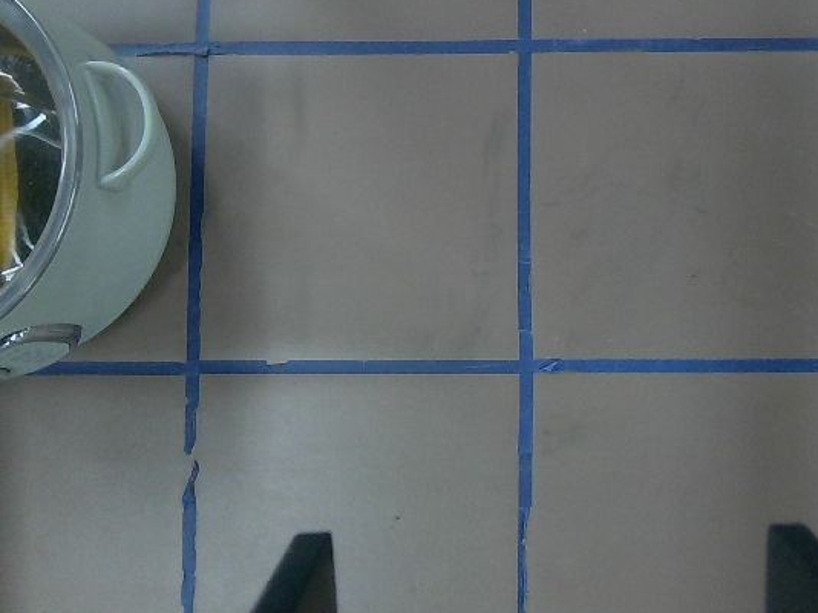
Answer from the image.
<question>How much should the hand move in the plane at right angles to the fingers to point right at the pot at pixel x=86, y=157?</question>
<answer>left: 24.2 cm, then up: 10.6 cm</answer>
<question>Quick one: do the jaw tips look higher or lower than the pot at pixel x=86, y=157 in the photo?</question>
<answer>lower</answer>
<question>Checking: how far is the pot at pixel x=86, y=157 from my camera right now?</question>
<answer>39.8 cm</answer>
